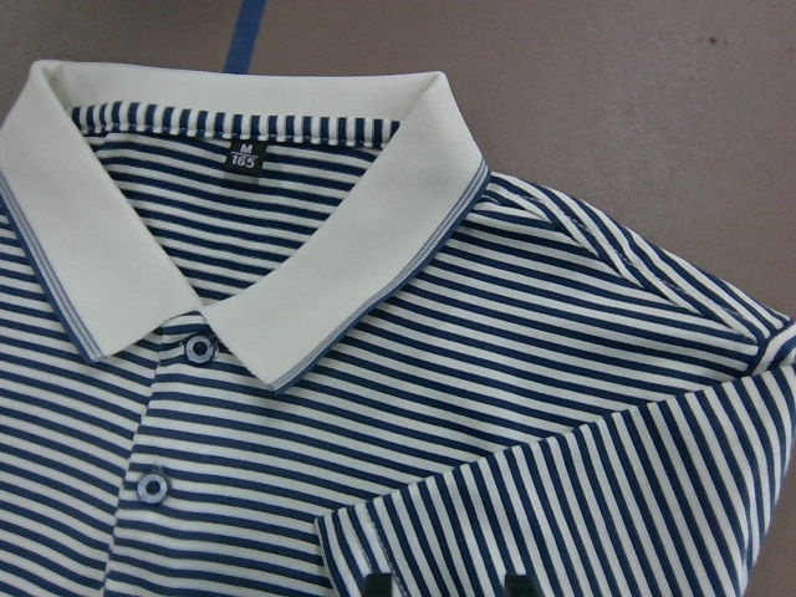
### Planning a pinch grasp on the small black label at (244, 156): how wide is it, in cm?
It's about 1.3 centimetres across.

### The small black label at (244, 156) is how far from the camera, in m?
Close to 0.222 metres.

